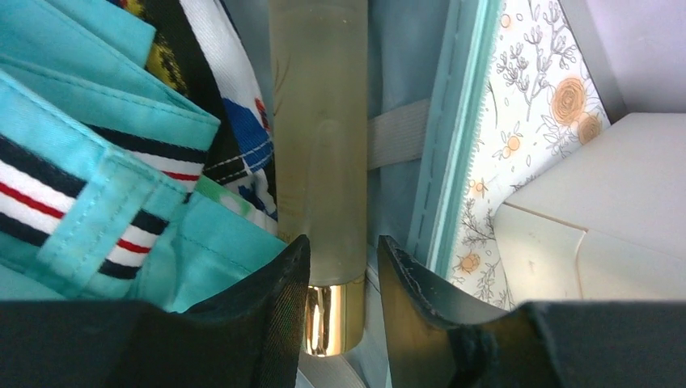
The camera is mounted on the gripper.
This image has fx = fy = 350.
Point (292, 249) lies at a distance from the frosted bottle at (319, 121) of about 6cm.
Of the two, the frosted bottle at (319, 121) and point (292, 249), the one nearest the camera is point (292, 249).
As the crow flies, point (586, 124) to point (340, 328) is 29cm.
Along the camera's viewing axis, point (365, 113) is 16cm out.
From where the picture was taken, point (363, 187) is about 16cm away.
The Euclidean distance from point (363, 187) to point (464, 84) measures 6cm.
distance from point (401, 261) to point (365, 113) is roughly 8cm
